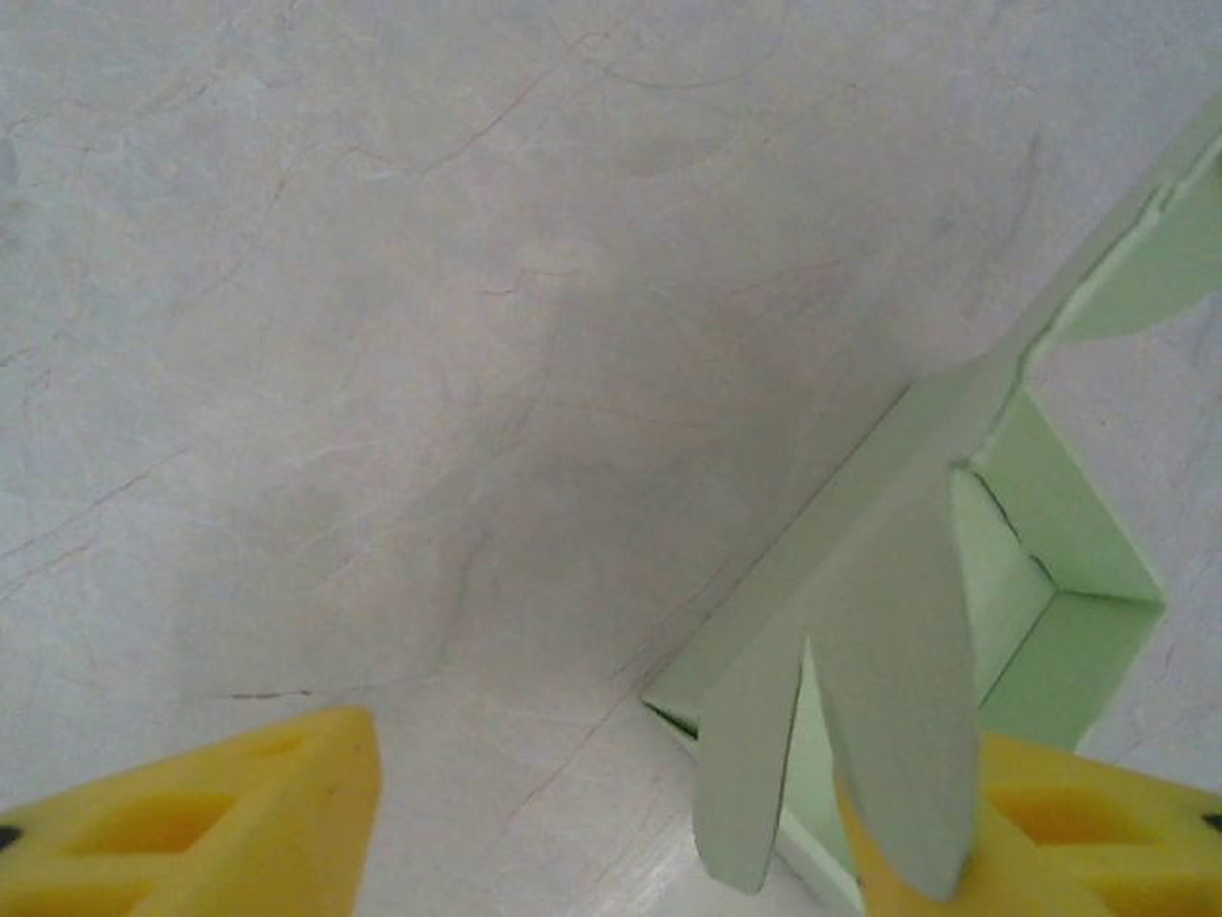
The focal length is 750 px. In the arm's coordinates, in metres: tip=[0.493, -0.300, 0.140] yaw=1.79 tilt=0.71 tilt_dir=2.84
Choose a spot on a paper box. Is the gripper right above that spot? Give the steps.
Paper box: pixel (1037, 564)
Going straight down, the gripper lands at: (433, 653)
Gap right in the picture ≈ 0.225 m
Gap up in the picture ≈ 0.022 m
Picture right, in the arm's axes = (cos(yaw), sin(yaw)) = (cos(1.79), sin(1.79)) = (-0.217, 0.976)
Picture up, in the arm's axes = (-sin(yaw), cos(yaw)) = (-0.976, -0.217)
Move = gap right × picture right + gap up × picture up = 0.225 × (-0.217, 0.976) + 0.022 × (-0.976, -0.217) = (-0.070, 0.215) m
Goal = tip + move = (0.493, -0.300) + (-0.070, 0.215) = (0.423, -0.085) m
Length of the move = √((-0.070)² + 0.215²) = 0.226 m
Lined up (within 0.02 m)? 0.226 ≥ 0.02, so no
